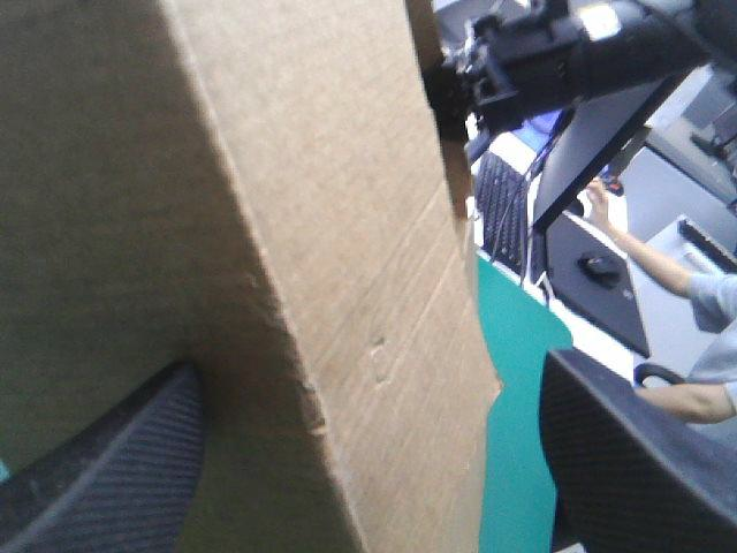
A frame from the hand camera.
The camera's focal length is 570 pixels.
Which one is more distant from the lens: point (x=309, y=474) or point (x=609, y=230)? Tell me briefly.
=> Between point (x=309, y=474) and point (x=609, y=230), the object deeper in the scene is point (x=609, y=230).
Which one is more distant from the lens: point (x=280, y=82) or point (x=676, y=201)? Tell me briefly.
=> Between point (x=280, y=82) and point (x=676, y=201), the object deeper in the scene is point (x=676, y=201).
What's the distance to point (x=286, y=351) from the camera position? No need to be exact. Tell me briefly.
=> The distance from the camera to point (x=286, y=351) is 11 centimeters.
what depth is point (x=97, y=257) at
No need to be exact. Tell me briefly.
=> The distance from the camera to point (x=97, y=257) is 11 centimeters.
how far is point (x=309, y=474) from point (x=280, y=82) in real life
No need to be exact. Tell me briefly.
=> The real-world distance between point (x=280, y=82) and point (x=309, y=474) is approximately 8 centimeters.
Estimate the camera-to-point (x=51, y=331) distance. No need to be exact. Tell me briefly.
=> Looking through the camera, point (x=51, y=331) is about 13 centimeters away.
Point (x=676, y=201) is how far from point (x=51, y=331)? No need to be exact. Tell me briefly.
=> A string stretched from point (x=51, y=331) to point (x=676, y=201) would measure 210 centimeters.
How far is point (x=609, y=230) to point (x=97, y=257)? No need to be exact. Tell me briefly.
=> The distance from point (x=609, y=230) to point (x=97, y=257) is 116 centimeters.
